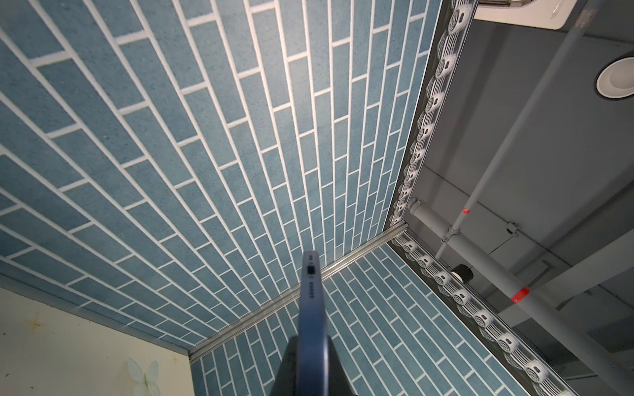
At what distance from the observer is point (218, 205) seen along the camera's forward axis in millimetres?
452

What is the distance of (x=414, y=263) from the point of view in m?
0.87

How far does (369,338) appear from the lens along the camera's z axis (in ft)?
2.43

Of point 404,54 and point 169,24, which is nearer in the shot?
point 169,24

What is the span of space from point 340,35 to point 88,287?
0.62 m

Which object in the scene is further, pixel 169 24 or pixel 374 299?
pixel 374 299

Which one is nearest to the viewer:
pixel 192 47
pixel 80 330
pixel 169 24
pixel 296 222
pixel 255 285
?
pixel 169 24

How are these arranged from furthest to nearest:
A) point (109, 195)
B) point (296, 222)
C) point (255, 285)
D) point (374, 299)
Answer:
point (374, 299) > point (255, 285) > point (296, 222) > point (109, 195)

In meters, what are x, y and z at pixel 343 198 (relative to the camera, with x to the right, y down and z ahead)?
(0.103, -0.047, 0.654)

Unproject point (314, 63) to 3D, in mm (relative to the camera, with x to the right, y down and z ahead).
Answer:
(10, -237, 369)

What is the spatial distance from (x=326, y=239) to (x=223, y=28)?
58.0cm

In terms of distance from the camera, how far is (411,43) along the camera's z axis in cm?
43.9

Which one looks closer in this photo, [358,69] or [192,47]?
[192,47]

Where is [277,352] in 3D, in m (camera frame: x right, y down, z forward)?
(-0.104, 0.428, 0.749)

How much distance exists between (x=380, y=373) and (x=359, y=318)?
0.509 feet

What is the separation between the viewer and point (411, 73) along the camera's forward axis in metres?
0.48

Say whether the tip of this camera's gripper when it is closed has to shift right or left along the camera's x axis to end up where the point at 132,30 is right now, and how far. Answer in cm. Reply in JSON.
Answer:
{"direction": "left", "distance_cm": 19.6}

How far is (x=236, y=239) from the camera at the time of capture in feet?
1.77

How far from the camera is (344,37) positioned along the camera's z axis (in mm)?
367

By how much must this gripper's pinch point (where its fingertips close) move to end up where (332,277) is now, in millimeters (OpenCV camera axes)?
(93, 176, 789)

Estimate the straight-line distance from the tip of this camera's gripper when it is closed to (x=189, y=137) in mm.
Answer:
352

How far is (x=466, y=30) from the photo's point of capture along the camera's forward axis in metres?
0.49

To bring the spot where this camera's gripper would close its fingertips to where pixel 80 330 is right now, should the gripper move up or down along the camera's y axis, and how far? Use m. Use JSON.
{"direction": "down", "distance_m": 0.140}

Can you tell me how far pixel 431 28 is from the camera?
0.44 meters

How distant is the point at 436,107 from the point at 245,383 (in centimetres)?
94.8

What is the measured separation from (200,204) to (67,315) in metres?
0.29

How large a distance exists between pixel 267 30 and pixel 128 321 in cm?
64.4
